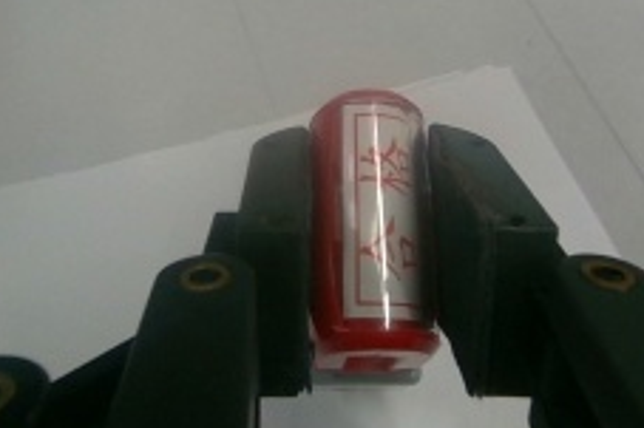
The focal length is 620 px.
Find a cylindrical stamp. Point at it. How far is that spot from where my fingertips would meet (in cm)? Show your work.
Where the fingertips would meet: pixel (362, 179), depth ≈ 11.2 cm
Cylindrical stamp: pixel (370, 276), depth ≈ 8.7 cm
Forward = object depth − fingertip depth = 8.7 − 11.2 = -2.5 cm
Right of the fingertips ≈ -0.1 cm
Down from the fingertips ≈ 1.2 cm
Total distance = √(forward² + right² + down²) = √((-2.5)² + (-0.1)² + 1.2²) = 2.8 cm
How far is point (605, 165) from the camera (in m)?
0.175
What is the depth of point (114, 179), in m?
0.169
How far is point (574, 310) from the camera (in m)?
0.065
